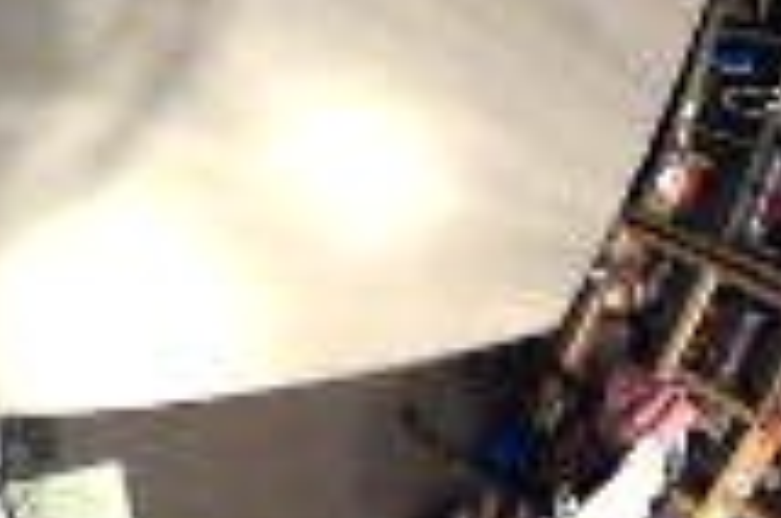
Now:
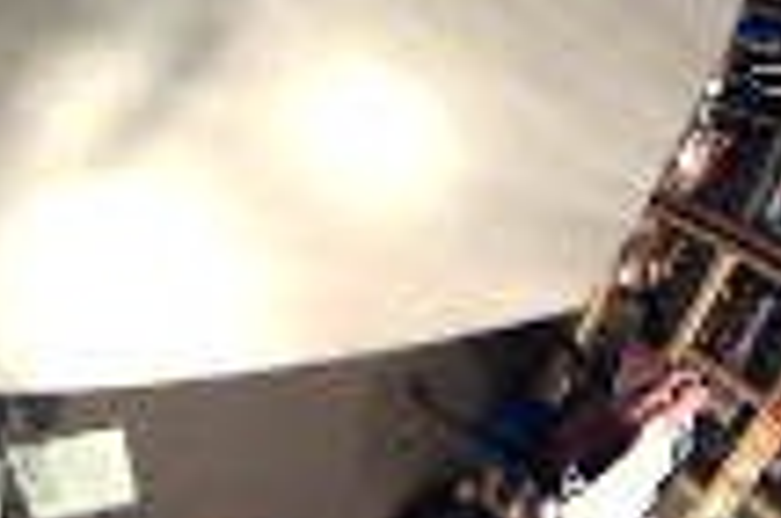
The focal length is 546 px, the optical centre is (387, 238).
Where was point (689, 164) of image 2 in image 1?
[667, 186]
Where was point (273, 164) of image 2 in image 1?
[257, 201]
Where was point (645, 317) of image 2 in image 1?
[633, 338]
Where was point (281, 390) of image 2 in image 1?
[274, 422]
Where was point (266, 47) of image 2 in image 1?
[247, 98]
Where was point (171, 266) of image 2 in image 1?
[167, 295]
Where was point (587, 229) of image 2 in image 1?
[555, 252]
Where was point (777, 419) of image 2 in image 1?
[768, 432]
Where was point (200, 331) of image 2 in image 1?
[194, 355]
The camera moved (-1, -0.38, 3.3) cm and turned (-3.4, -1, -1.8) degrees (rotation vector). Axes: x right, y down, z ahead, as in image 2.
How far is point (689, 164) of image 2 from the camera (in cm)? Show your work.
Same point in image 1: (667, 186)
Lens distortion: too large to triangulate
Depth by eye ≈ 180.4 cm
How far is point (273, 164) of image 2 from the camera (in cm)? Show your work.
Same point in image 1: (257, 201)
Lens distortion: small
With the camera's turn undone = (257, 201) rotated by (3.4, 1, 1.8) degrees = (268, 165)
Disparity in x = 268 − 273 = -5 px, too small to triangulate
Depth by eye ≈ 28.6 cm
